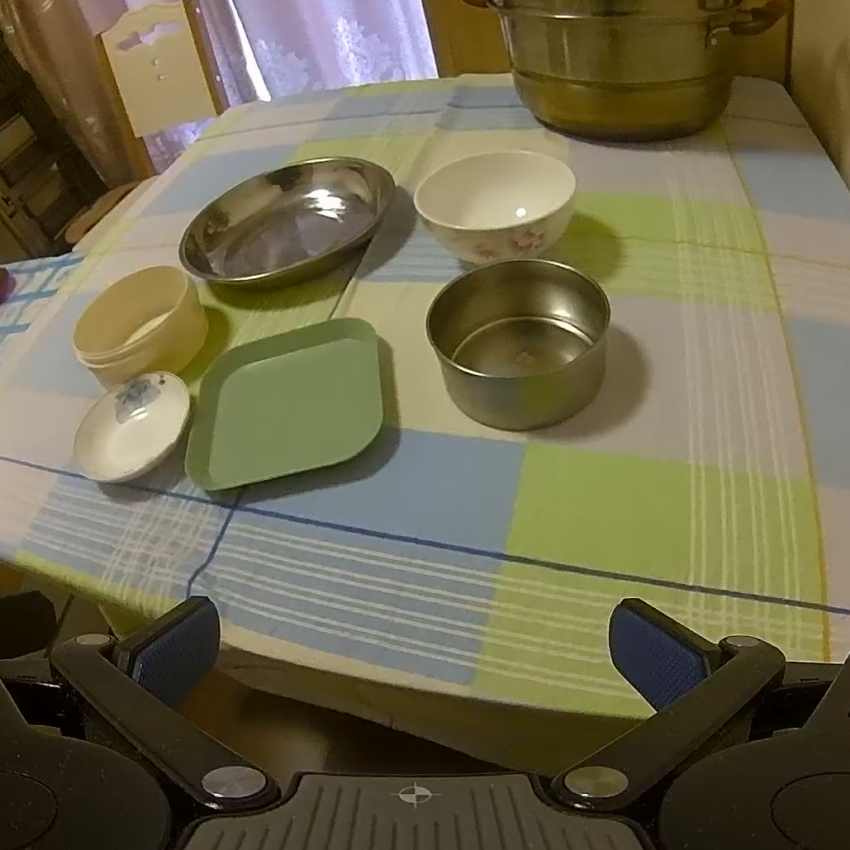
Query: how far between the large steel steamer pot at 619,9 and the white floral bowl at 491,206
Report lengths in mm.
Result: about 246 millimeters
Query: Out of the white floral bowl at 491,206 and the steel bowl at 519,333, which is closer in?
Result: the steel bowl
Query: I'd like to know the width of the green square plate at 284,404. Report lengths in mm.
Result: about 139 millimeters
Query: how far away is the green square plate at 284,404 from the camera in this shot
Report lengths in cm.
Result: about 43 centimeters
